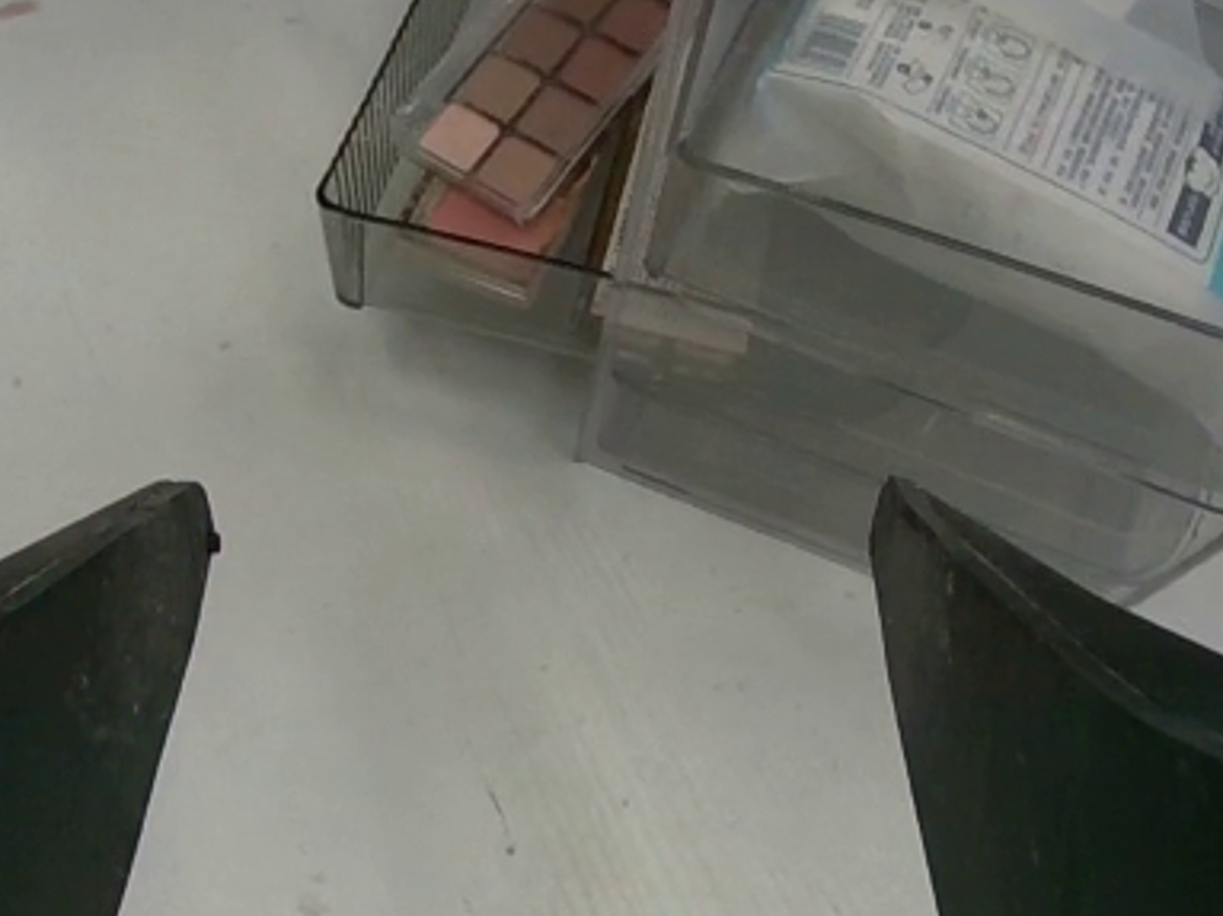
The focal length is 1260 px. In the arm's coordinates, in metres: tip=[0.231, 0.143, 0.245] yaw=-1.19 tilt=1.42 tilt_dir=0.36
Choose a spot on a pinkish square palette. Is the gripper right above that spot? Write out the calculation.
Pinkish square palette: pixel (547, 68)
Where the gripper would land: (460, 859)
Offset right in the image ≈ 0.011 m
Offset up in the image ≈ 0.212 m
Image right, in the arm's axes = (cos(yaw), sin(yaw)) = (cos(-1.19), sin(-1.19)) = (0.372, -0.928)
Image up, in the arm's axes = (-sin(yaw), cos(yaw)) = (0.928, 0.372)
Move = offset right · image right + offset up · image up = 0.011 · (0.372, -0.928) + 0.212 · (0.928, 0.372) = (0.201, 0.069) m
New position = tip + move = (0.231, 0.143) + (0.201, 0.069) = (0.432, 0.212) m
Distance to move = √(0.201² + 0.069²) = 0.213 m
Lined up (within 0.02 m)? 0.213 ≥ 0.02, so no
